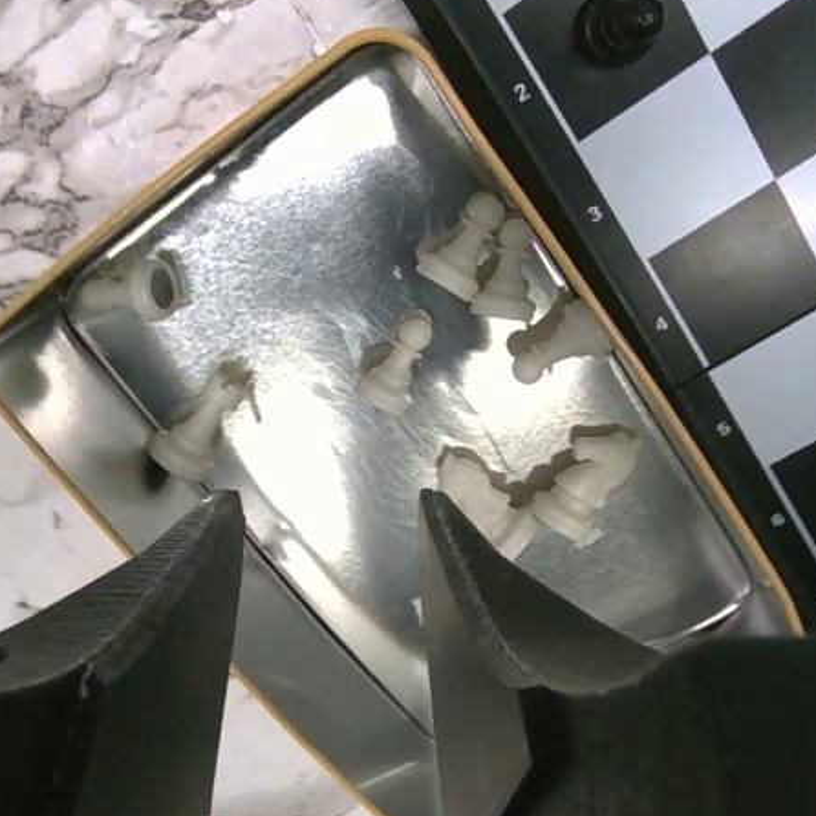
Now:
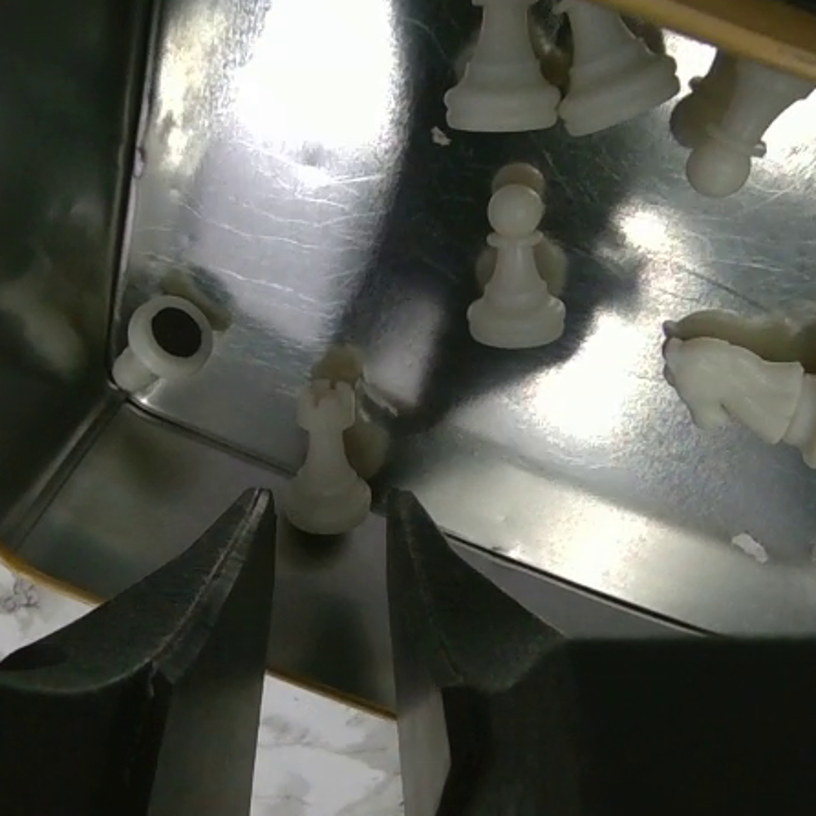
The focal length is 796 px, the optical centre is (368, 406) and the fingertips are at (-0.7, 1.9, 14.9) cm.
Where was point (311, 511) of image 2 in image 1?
[171, 455]
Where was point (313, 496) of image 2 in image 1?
[179, 447]
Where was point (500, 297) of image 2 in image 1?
[384, 375]
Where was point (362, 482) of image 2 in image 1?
[213, 455]
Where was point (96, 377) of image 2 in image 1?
[56, 285]
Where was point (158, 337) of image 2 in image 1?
[151, 285]
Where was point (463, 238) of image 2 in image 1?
[373, 334]
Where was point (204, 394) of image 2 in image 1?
[140, 338]
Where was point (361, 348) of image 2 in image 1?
[265, 366]
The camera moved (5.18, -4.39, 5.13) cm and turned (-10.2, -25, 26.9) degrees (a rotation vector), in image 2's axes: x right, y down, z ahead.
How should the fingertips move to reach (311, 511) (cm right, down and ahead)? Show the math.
Same point in image 1: (171, 455)
Lens distortion: small
Corrected for the turn = (171, 455) rotated by (10.2, 25, -26.9) degrees = (522, 318)
Disparity in x = 522 - 311 = 211 px
Pixels from centre = 522 - 368 = 154 px
Depth = (focal length * move right - pixels from centre * move ahead) / disparity = (796 * 5.18 - 154 * 5.13) / 211 = (4123.28 - 790.02) / 211 = 3333.26 / 211 = 15.8 cm
Right of the camera = (x - centre x) * depth / focal length = (311 - 368) * 15.8 / 796 = -1.1 cm
Down from the camera = (y - centre y) * depth / focal length = (511 - 406) * 15.8 / 796 = 2.1 cm
From the fingertips = (right, down, depth) - fingertips = (-1.1, 2.1, 15.8) - (-0.7, 1.9, 14.9) = (-0.4, 0.2, 0.9) cm
Between the fingers? yes
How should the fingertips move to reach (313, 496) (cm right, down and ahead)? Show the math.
Same point in image 1: (179, 447)
Lens distortion: small
Corrected for the turn = (179, 447) rotated by (10.2, 25, -26.9) degrees = (526, 307)
Disparity in x = 526 - 313 = 213 px
Pixels from centre = 526 - 368 = 158 px
Depth = (focal length * move right - pixels from centre * move ahead) / disparity = (796 * 5.18 - 158 * 5.13) / 213 = (4123.28 - 810.54) / 213 = 3312.74 / 213 = 15.6 cm
Right of the camera = (x - centre x) * depth / focal length = (313 - 368) * 15.6 / 796 = -1.1 cm
Down from the camera = (y - centre y) * depth / focal length = (496 - 406) * 15.6 / 796 = 1.8 cm
From the fingertips = (right, down, depth) - fingertips = (-1.1, 1.8, 15.6) - (-0.7, 1.9, 14.9) = (-0.4, -0.1, 0.7) cm
Between the fingers? yes
